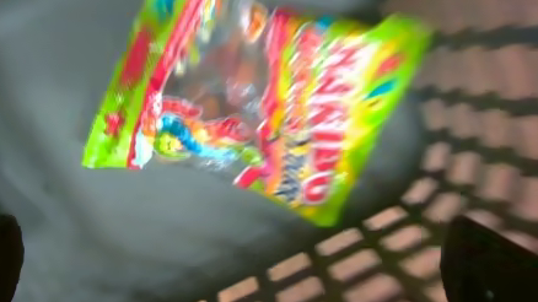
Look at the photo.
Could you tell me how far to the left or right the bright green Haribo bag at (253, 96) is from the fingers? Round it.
2 cm right
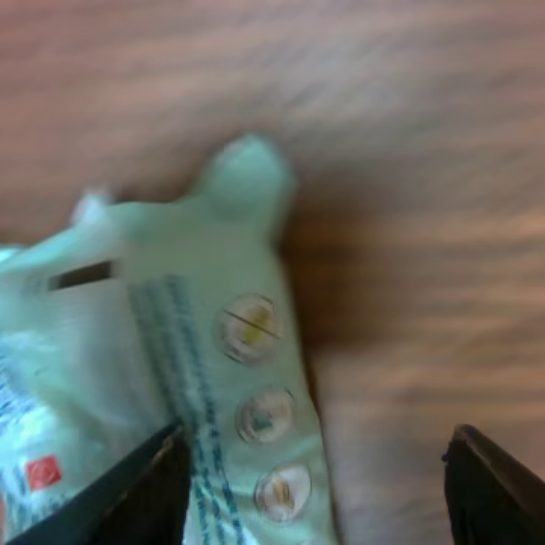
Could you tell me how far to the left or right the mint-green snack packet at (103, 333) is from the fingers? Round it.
4 cm left
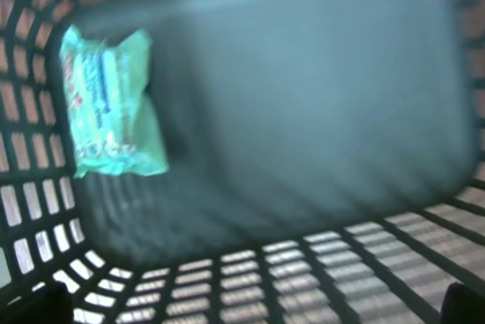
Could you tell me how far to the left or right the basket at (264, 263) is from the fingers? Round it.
1 cm right
